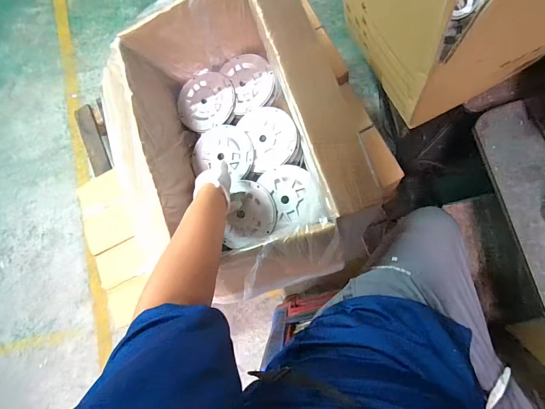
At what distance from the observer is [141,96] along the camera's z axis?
568 mm

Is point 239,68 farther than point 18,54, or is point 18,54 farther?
point 18,54

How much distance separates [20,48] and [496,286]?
2234mm

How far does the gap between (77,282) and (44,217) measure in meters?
0.367

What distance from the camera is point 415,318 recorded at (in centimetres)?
46.6

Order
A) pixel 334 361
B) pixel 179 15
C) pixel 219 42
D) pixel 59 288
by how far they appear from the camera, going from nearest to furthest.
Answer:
pixel 334 361, pixel 179 15, pixel 219 42, pixel 59 288

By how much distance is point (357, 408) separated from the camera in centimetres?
30.8

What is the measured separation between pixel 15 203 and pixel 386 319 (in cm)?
180.0

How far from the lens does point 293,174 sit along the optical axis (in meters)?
0.620

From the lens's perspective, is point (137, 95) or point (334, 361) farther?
point (137, 95)

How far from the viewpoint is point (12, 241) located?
1528mm

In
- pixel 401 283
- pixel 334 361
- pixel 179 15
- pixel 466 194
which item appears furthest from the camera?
pixel 466 194

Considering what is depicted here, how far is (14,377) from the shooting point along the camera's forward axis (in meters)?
1.440

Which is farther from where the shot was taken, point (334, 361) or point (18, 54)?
point (18, 54)

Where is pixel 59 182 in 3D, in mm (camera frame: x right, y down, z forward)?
(-1018, -103, 1496)

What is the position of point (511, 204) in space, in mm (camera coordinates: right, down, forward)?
(386, 0, 506)

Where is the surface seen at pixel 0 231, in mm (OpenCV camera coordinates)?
(-1332, 131, 1533)

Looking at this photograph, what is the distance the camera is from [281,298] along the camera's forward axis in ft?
4.102

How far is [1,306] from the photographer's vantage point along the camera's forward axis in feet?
4.928

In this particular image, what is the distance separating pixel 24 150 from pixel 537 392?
2177mm

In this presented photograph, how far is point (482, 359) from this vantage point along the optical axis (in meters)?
0.494

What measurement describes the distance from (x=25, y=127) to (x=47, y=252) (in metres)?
0.644

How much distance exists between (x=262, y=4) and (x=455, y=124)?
27.59 inches
